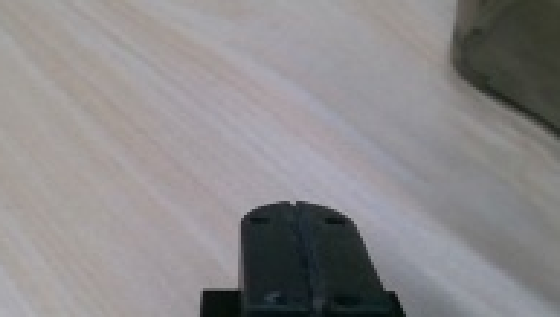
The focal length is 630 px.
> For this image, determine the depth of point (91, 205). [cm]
about 14.9 cm
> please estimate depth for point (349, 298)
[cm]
about 7.7 cm
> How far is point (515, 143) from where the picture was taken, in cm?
about 14.7 cm
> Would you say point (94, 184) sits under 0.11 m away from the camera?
no
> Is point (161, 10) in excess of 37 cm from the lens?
no
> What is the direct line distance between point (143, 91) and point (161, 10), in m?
about 0.029 m
